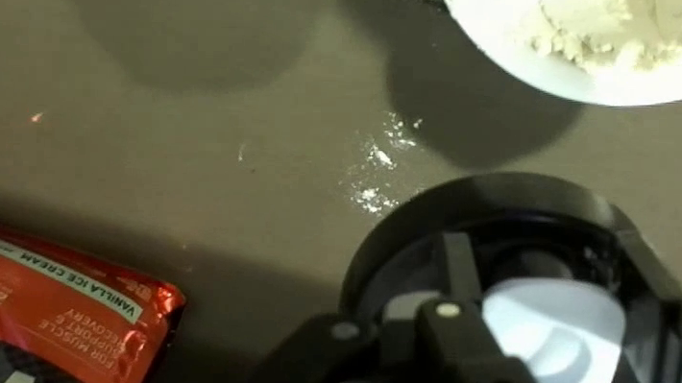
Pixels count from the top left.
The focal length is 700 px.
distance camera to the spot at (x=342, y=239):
47 cm
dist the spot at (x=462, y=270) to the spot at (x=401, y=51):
25 cm
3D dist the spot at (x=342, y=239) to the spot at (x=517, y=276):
32 cm
